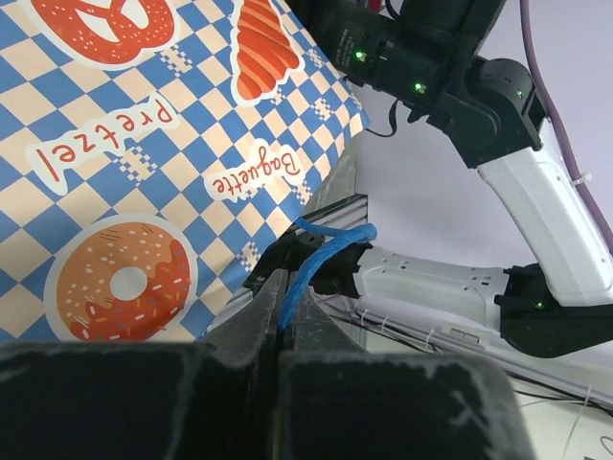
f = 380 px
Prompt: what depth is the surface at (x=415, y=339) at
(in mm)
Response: 865

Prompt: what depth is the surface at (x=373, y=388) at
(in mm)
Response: 31

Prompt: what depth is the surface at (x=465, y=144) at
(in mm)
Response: 312

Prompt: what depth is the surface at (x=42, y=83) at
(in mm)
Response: 157

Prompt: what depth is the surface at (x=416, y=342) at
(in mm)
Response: 865

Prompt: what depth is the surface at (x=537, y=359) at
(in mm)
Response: 743

